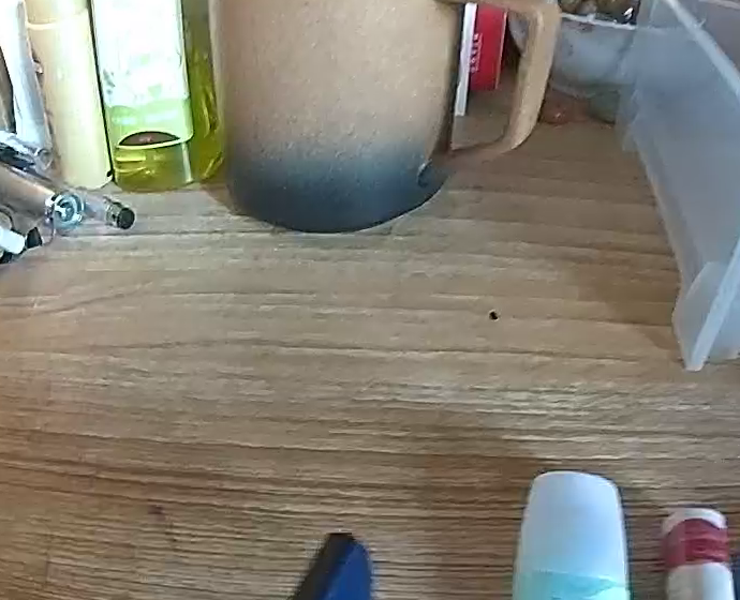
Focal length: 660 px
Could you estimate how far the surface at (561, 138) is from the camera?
About 28.8 cm.
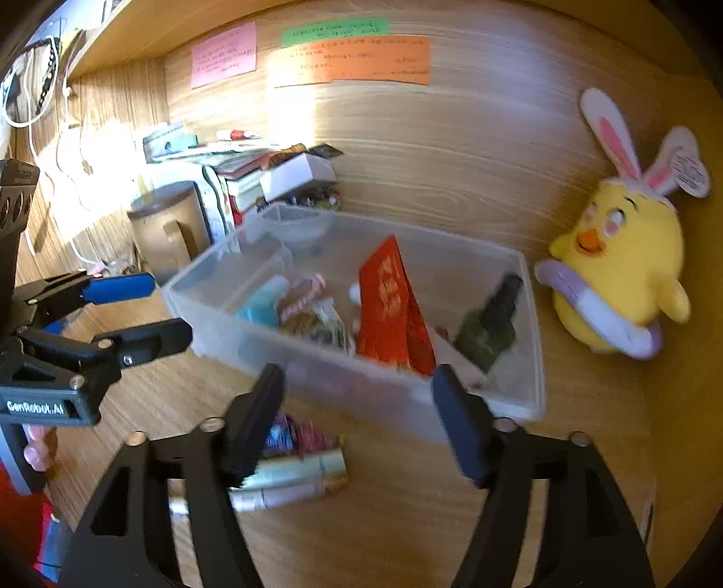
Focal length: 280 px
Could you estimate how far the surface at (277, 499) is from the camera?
About 13.2 cm.
